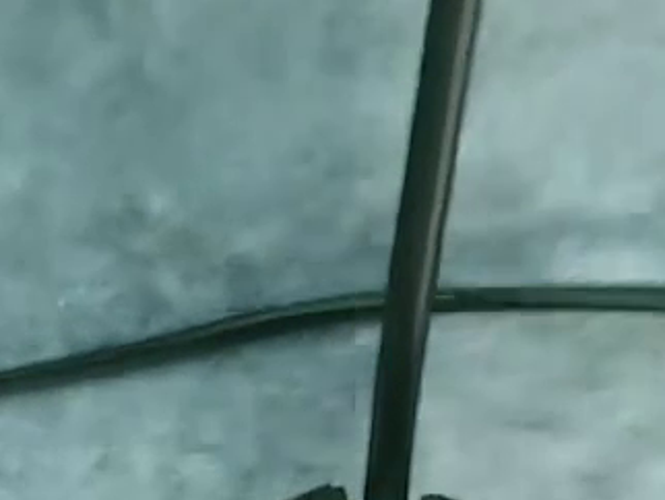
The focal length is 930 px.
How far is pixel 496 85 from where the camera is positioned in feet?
0.375

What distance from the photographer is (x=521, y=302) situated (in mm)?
118

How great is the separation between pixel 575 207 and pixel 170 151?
0.170ft

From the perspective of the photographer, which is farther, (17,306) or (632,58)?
(17,306)

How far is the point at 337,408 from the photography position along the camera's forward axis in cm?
13.0

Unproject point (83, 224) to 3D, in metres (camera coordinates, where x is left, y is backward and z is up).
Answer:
(0.032, -0.128, 0.003)

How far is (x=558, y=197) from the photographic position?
117 millimetres

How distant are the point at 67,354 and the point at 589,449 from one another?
74 millimetres

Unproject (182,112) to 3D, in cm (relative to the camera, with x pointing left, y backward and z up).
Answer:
(1.8, -12.2, 1.7)

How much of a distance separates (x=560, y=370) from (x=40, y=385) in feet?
0.238

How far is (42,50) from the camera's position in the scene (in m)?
0.122

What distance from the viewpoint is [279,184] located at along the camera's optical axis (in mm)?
122

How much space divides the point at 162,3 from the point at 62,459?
66 millimetres

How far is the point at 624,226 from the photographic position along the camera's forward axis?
0.382ft

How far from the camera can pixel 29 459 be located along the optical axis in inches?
5.51

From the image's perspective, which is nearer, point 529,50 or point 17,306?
point 529,50

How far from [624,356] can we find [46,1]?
8.5cm

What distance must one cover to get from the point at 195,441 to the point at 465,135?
5.8 centimetres

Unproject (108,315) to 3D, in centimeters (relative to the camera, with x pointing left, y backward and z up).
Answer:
(3.0, -13.1, -0.9)

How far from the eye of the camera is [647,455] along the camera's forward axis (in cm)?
12.4
